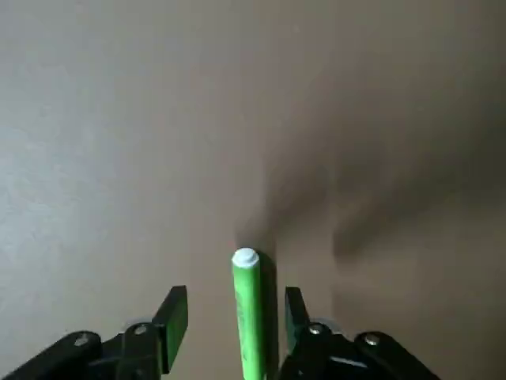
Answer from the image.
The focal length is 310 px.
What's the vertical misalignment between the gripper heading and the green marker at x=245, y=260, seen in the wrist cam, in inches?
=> 0.6 inches up
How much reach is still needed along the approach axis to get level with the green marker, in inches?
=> 0.6 inches
